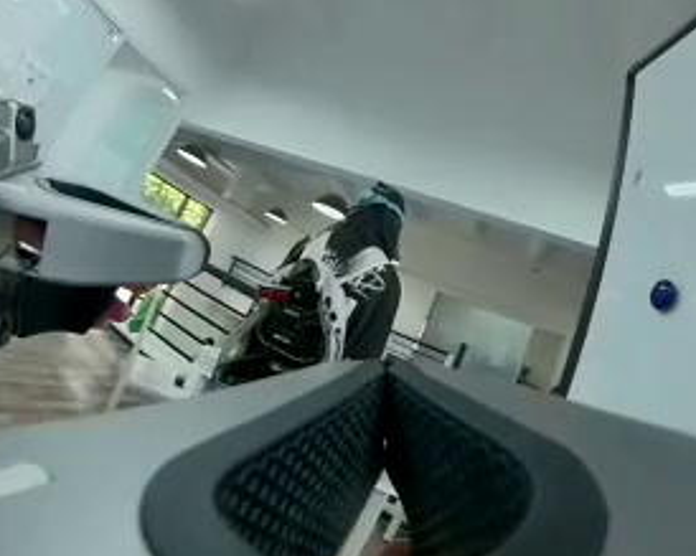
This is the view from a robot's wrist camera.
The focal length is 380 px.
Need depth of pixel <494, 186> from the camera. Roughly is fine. 9 ft
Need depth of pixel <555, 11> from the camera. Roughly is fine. 7 ft
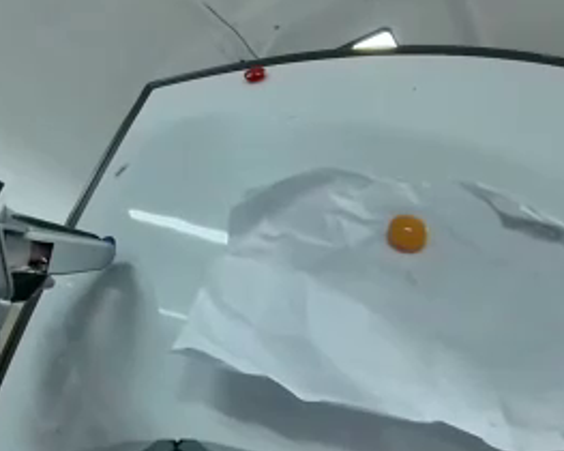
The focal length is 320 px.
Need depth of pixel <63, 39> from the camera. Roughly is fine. 7 ft
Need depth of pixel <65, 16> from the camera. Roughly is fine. 7 ft
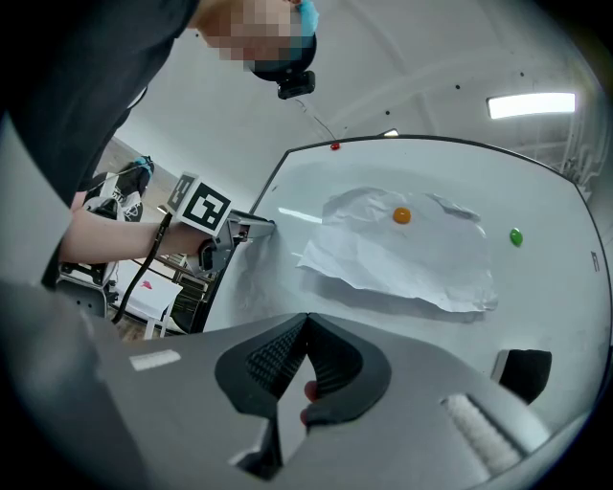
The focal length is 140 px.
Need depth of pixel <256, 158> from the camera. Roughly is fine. 9 ft
